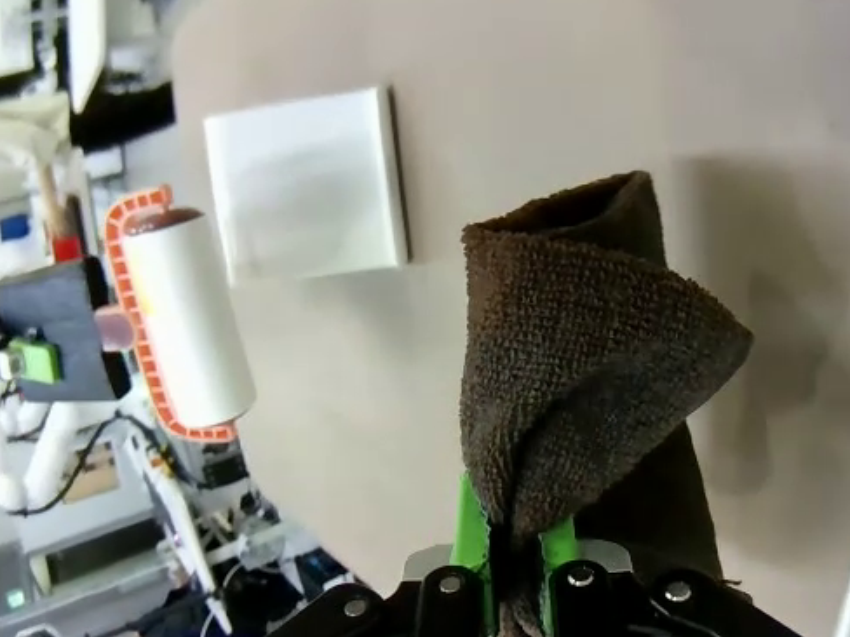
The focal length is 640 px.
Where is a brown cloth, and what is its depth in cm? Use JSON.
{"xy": [598, 348], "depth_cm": 11.6}
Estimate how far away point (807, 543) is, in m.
0.227
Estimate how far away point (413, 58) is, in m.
0.337
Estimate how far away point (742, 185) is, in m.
0.217
